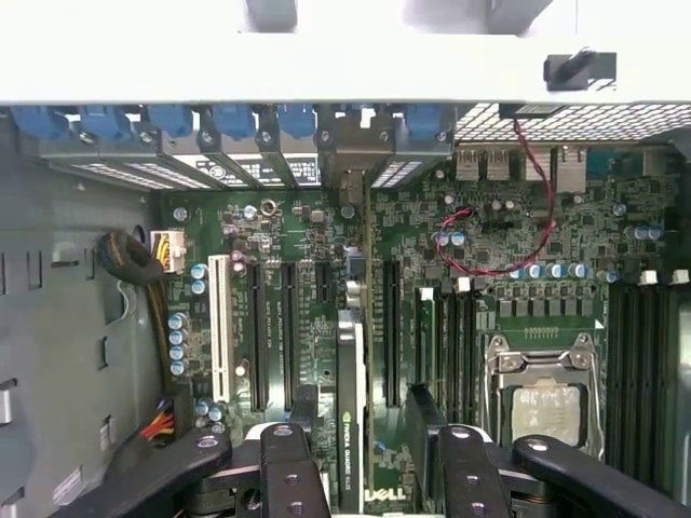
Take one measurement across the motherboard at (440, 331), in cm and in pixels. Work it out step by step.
Real size: about 27.3 cm
Endpoints: (169, 346), (608, 322)
Size in pixels = sqrt((608 - 169)^2 + (346 - 322)^2) = 440 px
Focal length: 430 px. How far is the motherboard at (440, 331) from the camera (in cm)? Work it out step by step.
Depth = focal length * real size / size in pixels = 430 * 27.3 / 440 = 26.7 cm
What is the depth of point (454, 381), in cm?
26.5
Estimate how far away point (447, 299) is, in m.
0.26
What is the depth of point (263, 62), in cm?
10.4
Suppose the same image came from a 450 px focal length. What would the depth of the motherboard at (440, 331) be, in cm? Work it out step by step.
Depth = focal length * real size / size in pixels = 450 * 27.3 / 440 = 27.9 cm
